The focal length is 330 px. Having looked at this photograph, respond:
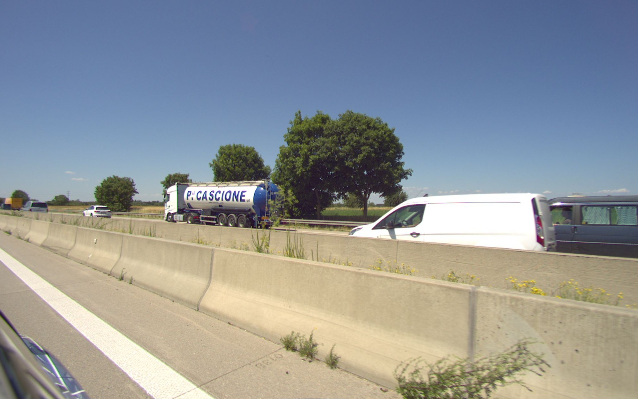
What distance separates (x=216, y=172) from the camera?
41632 mm

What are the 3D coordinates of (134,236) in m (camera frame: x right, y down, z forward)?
(-6.17, 1.26, 11.39)

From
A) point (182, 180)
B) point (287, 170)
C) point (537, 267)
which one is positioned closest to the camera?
point (537, 267)

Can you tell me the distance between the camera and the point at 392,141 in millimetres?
30848

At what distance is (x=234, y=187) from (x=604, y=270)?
24.7m

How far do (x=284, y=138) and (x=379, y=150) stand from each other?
10.6 m

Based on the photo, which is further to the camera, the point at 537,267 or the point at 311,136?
the point at 311,136

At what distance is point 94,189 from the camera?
79.4 meters

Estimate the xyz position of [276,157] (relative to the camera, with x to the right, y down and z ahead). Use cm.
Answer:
(-387, -413, 3400)

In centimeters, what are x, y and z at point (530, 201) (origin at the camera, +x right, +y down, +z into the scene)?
(427, 6, 652)

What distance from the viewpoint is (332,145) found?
2971 cm

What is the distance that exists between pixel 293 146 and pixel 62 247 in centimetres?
2395

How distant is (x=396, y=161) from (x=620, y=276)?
27458mm

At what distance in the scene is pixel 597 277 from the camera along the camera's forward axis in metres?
3.65

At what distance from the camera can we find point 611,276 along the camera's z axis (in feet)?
11.7

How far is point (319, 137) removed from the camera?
110ft

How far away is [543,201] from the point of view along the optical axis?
6122 millimetres

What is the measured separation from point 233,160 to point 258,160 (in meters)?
3.26

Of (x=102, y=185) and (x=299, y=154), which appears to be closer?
(x=299, y=154)

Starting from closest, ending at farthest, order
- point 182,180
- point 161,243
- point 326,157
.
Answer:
point 161,243 < point 326,157 < point 182,180

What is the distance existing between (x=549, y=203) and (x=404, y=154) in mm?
26534

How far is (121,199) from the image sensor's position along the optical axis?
72.0 m

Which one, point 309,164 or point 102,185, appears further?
point 102,185
